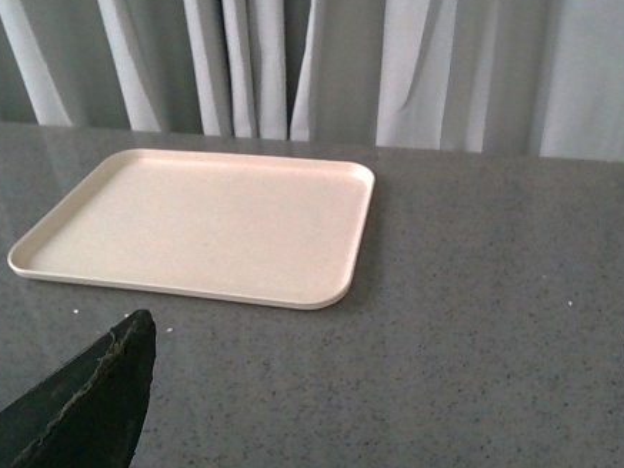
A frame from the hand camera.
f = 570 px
> please estimate depth for point x=330, y=99
(Unit: inches) Leave out the unit.
26.4
> please estimate depth for point x=351, y=438
(Unit: inches) Leave out the unit.
14.1
> please estimate depth for point x=503, y=17
(Unit: inches) Leave out the unit.
21.8
> please estimate depth for point x=343, y=261
(Unit: inches) Leave out the unit.
19.7
> please estimate depth for point x=166, y=377
(Unit: inches) Leave out the unit.
16.1
> please estimate depth for point x=370, y=196
(Unit: inches) Leave out the unit.
22.6
> Point x=119, y=106: less than 16 in from camera? Reply YES or NO.
NO
